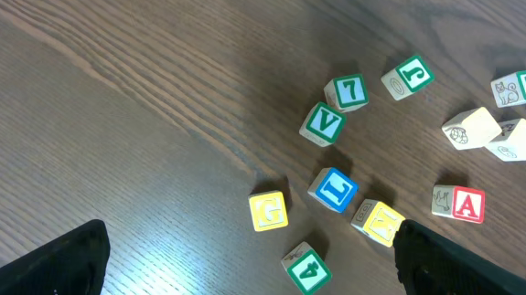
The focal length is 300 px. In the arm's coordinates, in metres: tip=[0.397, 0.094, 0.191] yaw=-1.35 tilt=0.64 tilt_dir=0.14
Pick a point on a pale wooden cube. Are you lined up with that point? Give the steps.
Pale wooden cube: at (514, 145)
Where the gripper would land if it went straight down: (235, 202)
Offset right in the image ≈ 0.264 m
Offset up in the image ≈ 0.056 m
Image right, in the arm's axes = (cos(yaw), sin(yaw)) = (cos(-1.35), sin(-1.35)) = (0.219, -0.976)
Image up, in the arm's axes = (-sin(yaw), cos(yaw)) = (0.976, 0.219)
Move = offset right × image right + offset up × image up = 0.264 × (0.219, -0.976) + 0.056 × (0.976, 0.219) = (0.112, -0.245) m
Goal = tip + move = (0.397, 0.094) + (0.112, -0.245) = (0.509, -0.151) m
Length of the move = √(0.112² + (-0.245)²) = 0.269 m
Lined up (within 0.02 m)? 0.269 ≥ 0.02, so no
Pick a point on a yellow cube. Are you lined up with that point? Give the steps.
Yellow cube: at (266, 202)
Where the gripper would land if it went straight down: (235, 202)
Offset right in the image ≈ 0.027 m
Offset up in the image ≈ 0.002 m
Image right, in the arm's axes = (cos(yaw), sin(yaw)) = (cos(-1.35), sin(-1.35)) = (0.219, -0.976)
Image up, in the arm's axes = (-sin(yaw), cos(yaw)) = (0.976, 0.219)
Move = offset right × image right + offset up × image up = 0.027 × (0.219, -0.976) + 0.002 × (0.976, 0.219) = (0.008, -0.026) m
Goal = tip + move = (0.397, 0.094) + (0.008, -0.026) = (0.405, 0.068) m
Length of the move = √(0.008² + (-0.026)²) = 0.027 m
Lined up (within 0.02 m)? 0.027 ≥ 0.02, so no
